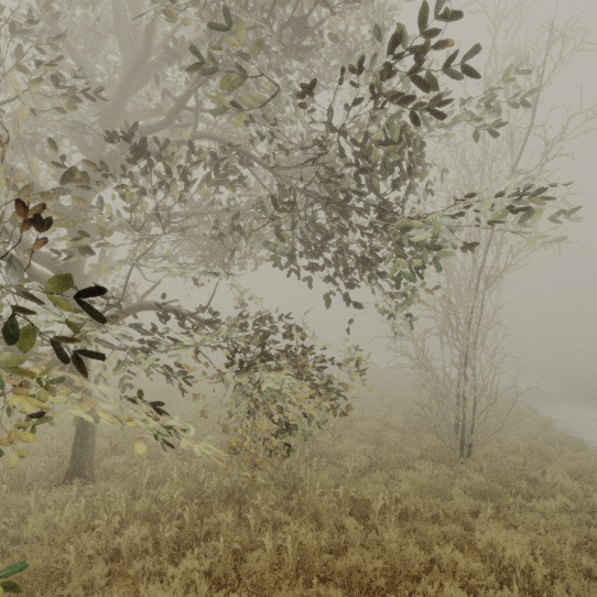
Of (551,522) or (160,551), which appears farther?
(551,522)

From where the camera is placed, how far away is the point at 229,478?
263 inches

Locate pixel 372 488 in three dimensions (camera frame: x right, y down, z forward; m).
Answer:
(1.50, 3.86, 6.95)

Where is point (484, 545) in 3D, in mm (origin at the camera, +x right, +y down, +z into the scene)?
(2931, 3918, 5397)

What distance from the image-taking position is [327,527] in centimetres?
590

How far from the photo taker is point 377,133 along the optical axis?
3.54m

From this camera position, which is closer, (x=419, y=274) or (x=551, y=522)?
(x=419, y=274)

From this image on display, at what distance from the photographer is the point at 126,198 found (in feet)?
14.6

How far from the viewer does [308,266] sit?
622 cm

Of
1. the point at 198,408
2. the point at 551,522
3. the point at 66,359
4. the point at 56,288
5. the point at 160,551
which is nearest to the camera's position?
the point at 56,288

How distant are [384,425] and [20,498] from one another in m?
11.0

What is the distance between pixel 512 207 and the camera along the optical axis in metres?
3.52

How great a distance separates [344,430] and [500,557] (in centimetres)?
669

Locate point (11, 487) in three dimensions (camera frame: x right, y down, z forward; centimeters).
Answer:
(-588, 388, 691)

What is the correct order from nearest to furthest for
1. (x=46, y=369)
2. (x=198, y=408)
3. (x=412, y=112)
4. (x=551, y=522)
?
(x=46, y=369)
(x=412, y=112)
(x=551, y=522)
(x=198, y=408)

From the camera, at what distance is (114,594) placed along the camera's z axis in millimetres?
4151

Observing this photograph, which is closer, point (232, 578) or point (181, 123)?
point (232, 578)

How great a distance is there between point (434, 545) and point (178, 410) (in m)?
9.52

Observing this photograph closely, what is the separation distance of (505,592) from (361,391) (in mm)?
15392

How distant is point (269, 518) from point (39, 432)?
7.36m

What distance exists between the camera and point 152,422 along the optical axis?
10.8 ft

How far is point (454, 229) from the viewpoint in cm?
539

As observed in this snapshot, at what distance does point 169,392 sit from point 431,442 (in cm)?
1122
